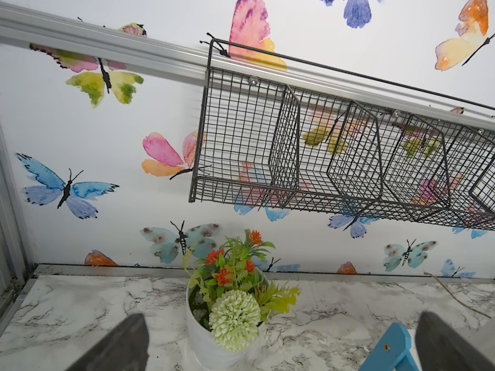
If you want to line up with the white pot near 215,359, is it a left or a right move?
left
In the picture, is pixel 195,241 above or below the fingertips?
above
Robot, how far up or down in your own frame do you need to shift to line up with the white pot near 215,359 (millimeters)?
down: 318
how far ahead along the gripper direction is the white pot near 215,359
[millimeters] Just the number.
172
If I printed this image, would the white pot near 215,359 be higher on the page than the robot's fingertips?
no
